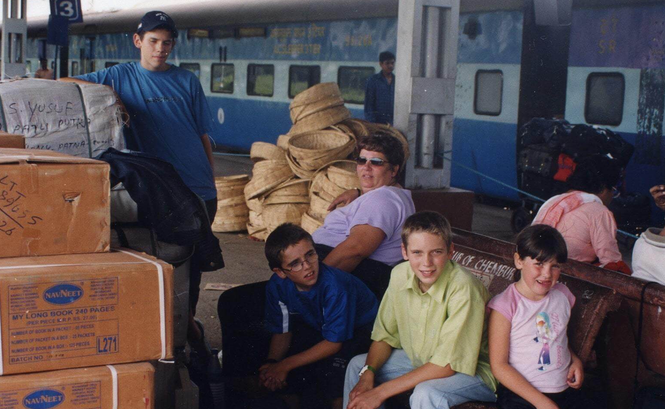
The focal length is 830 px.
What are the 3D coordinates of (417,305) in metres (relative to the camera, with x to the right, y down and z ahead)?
(0.32, 0.39, 3.18)

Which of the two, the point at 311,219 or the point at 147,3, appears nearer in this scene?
the point at 311,219

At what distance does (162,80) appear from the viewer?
13.5 ft

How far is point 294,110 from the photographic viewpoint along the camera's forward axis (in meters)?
7.94

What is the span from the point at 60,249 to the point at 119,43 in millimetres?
17598

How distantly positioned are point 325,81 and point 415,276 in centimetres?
1013

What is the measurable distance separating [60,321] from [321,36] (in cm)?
1088

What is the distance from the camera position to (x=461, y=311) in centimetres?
303

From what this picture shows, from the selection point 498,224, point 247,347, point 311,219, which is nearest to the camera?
point 247,347

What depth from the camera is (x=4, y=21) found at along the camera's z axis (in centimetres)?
1848

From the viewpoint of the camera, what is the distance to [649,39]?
8312 millimetres

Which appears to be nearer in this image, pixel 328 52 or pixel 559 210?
pixel 559 210

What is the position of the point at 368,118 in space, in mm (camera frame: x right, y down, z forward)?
(445, -1056, 10281)

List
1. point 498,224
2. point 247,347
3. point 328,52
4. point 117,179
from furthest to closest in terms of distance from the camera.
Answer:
point 328,52
point 498,224
point 247,347
point 117,179

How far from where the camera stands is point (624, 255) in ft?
26.2

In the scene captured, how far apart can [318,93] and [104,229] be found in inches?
205

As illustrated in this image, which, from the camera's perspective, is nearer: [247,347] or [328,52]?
[247,347]

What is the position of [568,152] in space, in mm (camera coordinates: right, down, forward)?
(2209, -490, 7824)

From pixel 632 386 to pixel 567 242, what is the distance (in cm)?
102

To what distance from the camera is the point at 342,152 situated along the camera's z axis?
747 cm

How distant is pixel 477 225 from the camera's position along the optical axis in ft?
30.6

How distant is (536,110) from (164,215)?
712 centimetres

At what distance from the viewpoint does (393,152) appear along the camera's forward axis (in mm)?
4064
